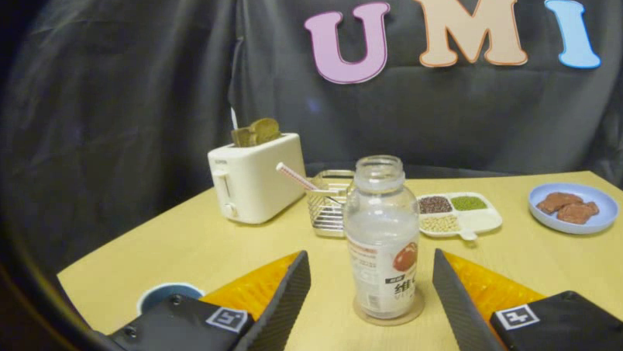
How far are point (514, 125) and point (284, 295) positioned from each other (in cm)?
72.6

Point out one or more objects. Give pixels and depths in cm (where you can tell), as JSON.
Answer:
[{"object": "bottle", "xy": [383, 238], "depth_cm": 16.6}, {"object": "striped straw", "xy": [297, 177], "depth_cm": 35.9}, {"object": "white toaster", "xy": [256, 176], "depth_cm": 45.3}, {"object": "small wire basket", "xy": [329, 203]}, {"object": "blue cup", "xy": [167, 293]}, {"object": "blue plate", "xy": [587, 227], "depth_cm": 18.6}]

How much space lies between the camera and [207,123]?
34.10 inches

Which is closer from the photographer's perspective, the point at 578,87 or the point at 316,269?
the point at 316,269

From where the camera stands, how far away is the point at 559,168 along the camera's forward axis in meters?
0.462

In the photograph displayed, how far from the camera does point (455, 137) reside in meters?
0.624

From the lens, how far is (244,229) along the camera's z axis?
0.466 m

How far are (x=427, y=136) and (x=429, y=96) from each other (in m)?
0.134

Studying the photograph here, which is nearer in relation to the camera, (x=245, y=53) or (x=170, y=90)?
(x=170, y=90)

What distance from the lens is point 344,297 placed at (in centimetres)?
25.6

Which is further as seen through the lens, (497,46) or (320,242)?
(497,46)

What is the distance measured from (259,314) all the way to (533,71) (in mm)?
798

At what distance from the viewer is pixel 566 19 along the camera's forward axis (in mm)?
296

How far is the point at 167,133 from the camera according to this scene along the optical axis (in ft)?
2.450

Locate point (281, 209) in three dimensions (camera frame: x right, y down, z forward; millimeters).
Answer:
(-62, 77, 507)

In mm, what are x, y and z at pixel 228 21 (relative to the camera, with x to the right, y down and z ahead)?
(-393, -689, 824)

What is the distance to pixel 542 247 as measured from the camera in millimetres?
224

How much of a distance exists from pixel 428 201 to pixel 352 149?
437 mm
